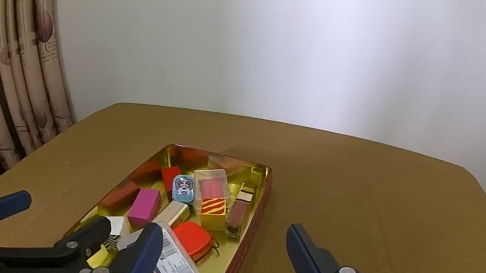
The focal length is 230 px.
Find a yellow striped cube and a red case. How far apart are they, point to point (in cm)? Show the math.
Yellow striped cube: at (214, 212), depth ≈ 31.8 cm
Red case: at (194, 237), depth ≈ 29.7 cm
Offset in the image plane ≈ 3.9 cm
Depth offset = 31.8 - 29.7 = 2.1 cm
Distance = √(offset in the image plane² + depth offset²) = √(3.9² + 2.1²) = 4.4 cm
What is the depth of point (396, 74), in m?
0.472
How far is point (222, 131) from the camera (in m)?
0.582
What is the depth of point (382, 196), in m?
0.400
